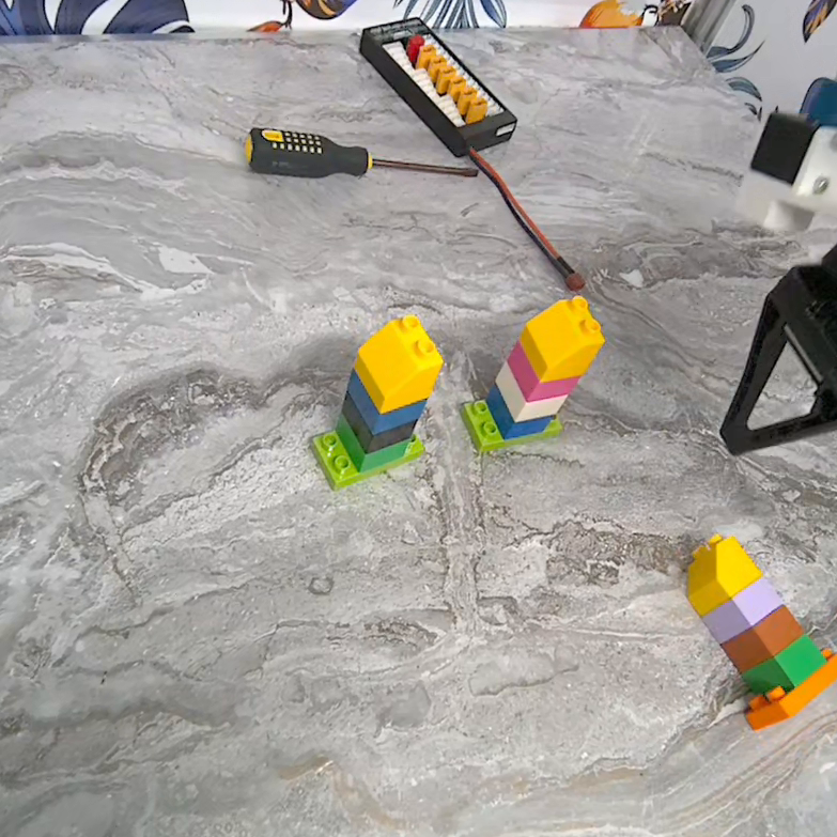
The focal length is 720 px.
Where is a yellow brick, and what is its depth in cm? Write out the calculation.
Position in the image: (396, 359)
Edge pixels: (365, 384), (434, 345)
Size in the image = sqrt((434 - 365)^2 + (384 - 345)^2) = 79 px
Actual size ≈ 4.1 cm
Distance from the camera = focal length * actual size / size in the image = 720 * 4.1 / 79 = 37.4 cm
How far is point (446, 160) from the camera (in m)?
0.598
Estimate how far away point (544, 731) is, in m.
0.391
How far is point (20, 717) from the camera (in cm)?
33.2
